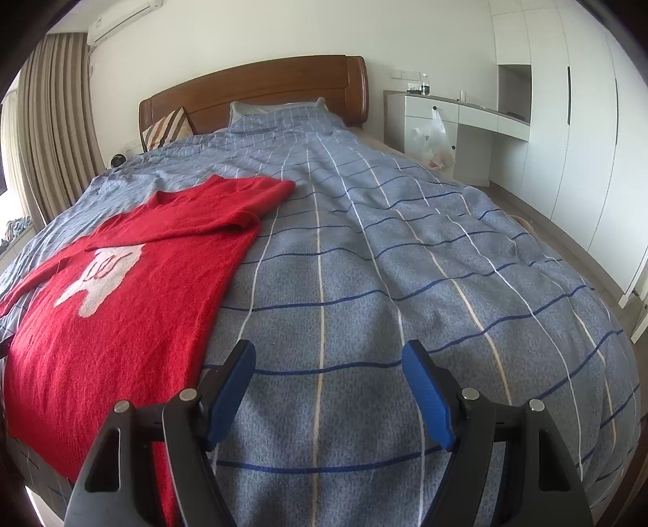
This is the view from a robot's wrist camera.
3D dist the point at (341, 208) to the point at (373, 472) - 0.261 m.
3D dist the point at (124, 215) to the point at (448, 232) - 0.528 m.
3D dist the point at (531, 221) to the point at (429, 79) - 1.381 m.
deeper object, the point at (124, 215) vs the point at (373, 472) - The point at (124, 215).
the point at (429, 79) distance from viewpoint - 1.392 m.
